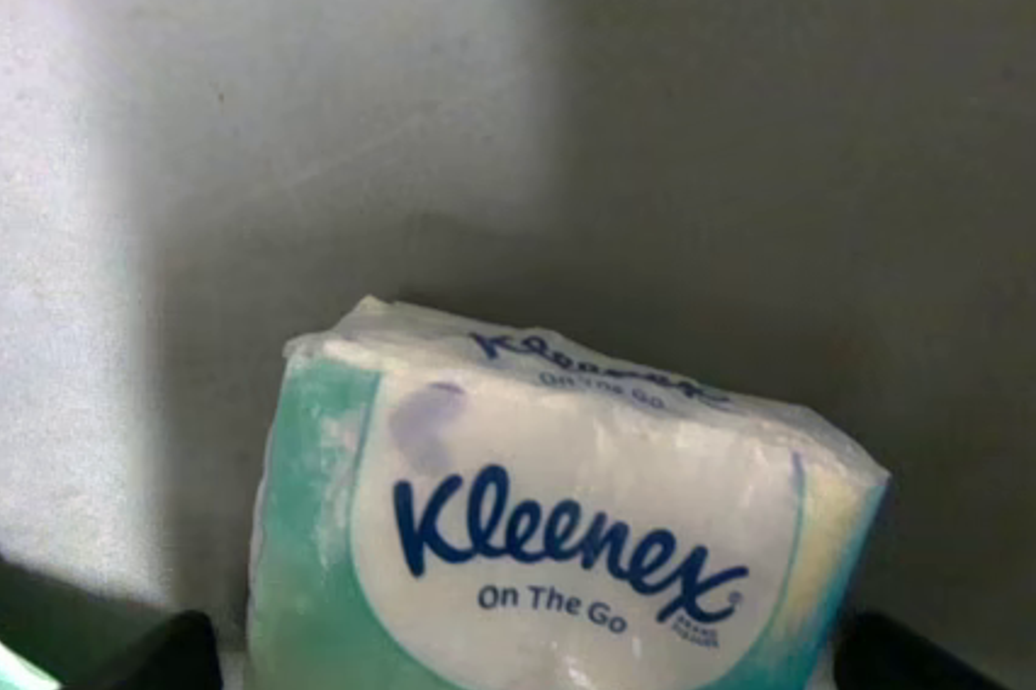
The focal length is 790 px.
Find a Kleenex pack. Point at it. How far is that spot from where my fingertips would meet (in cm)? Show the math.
Where the fingertips would meet: at (514, 659), depth ≈ 9.5 cm
Kleenex pack: at (560, 526), depth ≈ 6.7 cm
Ahead = object depth - fingertip depth = 6.7 - 9.5 = -2.8 cm
Right of the fingertips ≈ 0.4 cm
Down from the fingertips ≈ -2.1 cm
Straight-line distance = sqrt(ahead^2 + right^2 + down^2) = sqrt((-2.8)^2 + 0.4^2 + (-2.1)^2) = 3.5 cm
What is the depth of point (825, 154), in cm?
8.7
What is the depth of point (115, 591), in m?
0.103
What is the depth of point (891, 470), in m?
0.093
